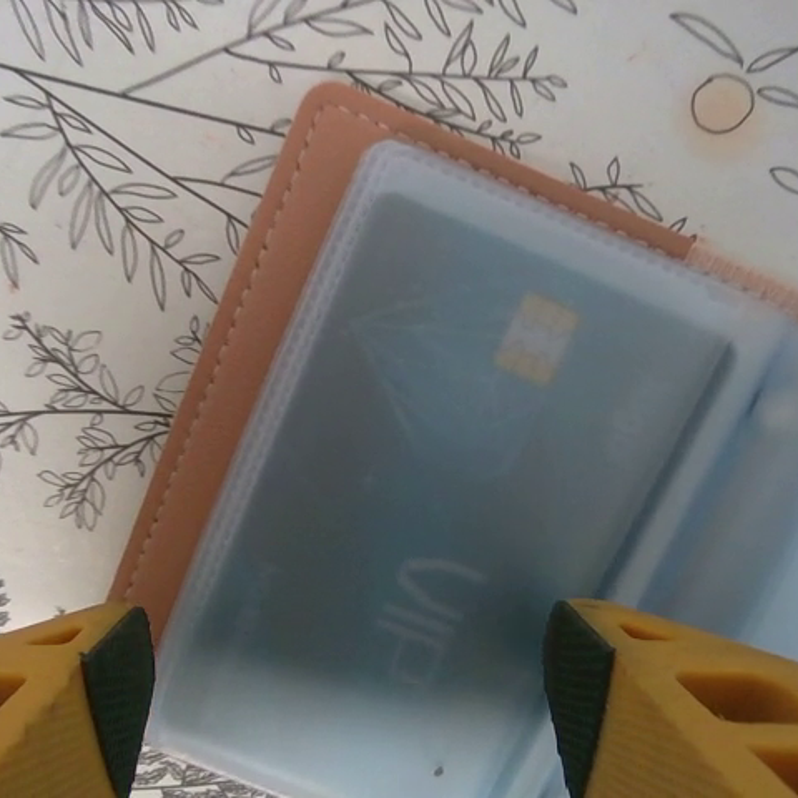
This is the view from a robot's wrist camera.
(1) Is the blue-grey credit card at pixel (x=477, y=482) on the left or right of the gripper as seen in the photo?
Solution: Right
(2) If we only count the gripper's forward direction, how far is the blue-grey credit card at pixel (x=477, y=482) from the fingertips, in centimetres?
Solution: 1.0 centimetres
